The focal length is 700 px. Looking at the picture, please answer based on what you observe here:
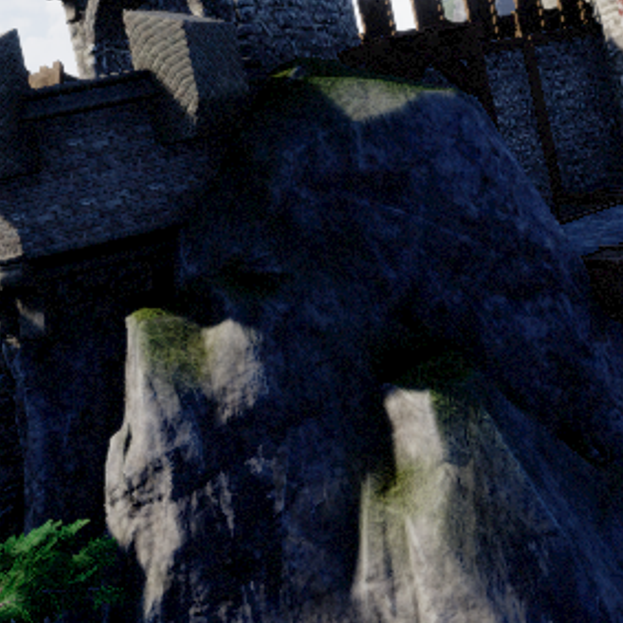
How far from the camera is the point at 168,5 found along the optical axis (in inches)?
649

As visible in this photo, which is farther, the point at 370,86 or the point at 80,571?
the point at 370,86

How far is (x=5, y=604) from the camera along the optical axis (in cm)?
735

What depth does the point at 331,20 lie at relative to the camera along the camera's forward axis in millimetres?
15384

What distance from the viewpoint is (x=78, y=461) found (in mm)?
11205

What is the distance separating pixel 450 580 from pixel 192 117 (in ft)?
22.9

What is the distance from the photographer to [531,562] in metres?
9.14

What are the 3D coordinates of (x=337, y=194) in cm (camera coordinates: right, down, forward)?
(41, -195, 1139)

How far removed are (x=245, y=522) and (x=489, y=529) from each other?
2.94 metres

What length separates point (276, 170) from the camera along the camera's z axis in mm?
11145

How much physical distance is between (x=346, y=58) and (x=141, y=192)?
6796mm

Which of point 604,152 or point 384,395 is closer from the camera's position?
point 384,395

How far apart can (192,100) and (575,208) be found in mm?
14751

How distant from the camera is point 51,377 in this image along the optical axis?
11.4 m

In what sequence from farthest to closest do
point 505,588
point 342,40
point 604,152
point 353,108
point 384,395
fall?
1. point 604,152
2. point 342,40
3. point 353,108
4. point 384,395
5. point 505,588

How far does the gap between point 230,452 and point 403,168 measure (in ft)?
17.6

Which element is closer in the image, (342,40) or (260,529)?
(260,529)

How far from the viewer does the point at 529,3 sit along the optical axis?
22.1 meters

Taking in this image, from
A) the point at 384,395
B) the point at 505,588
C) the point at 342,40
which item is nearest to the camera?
the point at 505,588

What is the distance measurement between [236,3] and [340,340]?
22.6 ft

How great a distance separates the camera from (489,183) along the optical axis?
39.9ft

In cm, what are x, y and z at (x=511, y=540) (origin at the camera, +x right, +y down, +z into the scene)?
(228, 253, 919)

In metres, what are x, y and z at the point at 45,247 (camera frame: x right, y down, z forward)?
(-4.20, -1.03, 10.79)
